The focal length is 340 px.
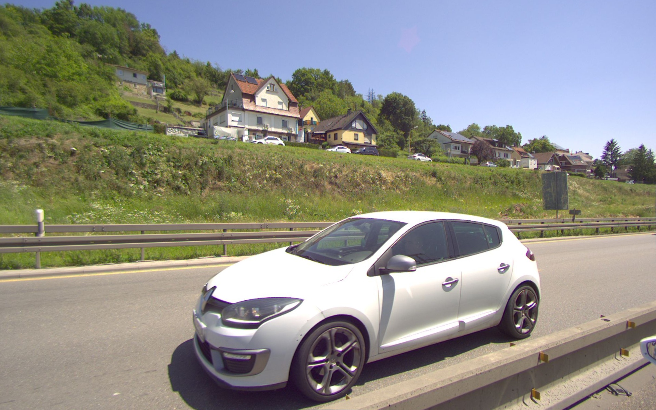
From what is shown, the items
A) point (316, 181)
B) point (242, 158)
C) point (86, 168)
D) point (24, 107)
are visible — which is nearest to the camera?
point (86, 168)

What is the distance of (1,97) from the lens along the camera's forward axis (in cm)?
3313

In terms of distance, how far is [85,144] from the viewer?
2019cm

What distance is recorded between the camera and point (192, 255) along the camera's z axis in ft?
29.6

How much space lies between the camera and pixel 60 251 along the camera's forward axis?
327 inches

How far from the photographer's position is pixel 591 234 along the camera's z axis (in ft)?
58.8

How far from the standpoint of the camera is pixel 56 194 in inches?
635

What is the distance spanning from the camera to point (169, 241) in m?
8.32

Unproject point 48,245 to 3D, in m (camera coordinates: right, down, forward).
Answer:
(-6.00, 0.77, 7.16)

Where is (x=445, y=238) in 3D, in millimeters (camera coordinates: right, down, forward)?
(1220, 314, 3570)

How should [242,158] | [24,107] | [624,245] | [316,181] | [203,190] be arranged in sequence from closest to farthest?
[624,245] < [203,190] < [242,158] < [316,181] < [24,107]

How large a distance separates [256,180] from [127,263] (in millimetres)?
16477

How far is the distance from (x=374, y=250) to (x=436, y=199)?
34.0 m

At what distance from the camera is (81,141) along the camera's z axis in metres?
20.2

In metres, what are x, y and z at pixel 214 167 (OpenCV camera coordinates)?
(-8.15, -2.72, 23.66)

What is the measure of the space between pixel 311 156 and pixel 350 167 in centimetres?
411

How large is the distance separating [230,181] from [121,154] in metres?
6.48

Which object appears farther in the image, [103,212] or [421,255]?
[103,212]

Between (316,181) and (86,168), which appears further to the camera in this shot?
(316,181)

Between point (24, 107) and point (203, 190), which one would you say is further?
point (24, 107)

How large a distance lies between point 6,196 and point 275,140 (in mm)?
26441

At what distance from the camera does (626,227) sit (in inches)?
894

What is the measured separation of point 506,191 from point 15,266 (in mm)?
48518
